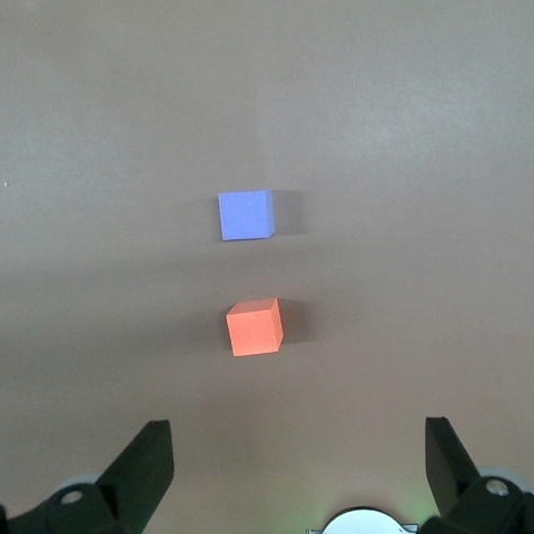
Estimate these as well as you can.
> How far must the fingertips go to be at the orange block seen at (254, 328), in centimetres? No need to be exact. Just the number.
42
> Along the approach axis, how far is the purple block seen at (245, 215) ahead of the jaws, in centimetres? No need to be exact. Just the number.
40
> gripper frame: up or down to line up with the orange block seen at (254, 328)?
down
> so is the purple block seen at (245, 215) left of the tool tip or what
Yes.
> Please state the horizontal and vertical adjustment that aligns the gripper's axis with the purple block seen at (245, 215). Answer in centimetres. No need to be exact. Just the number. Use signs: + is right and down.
[-9, -8]
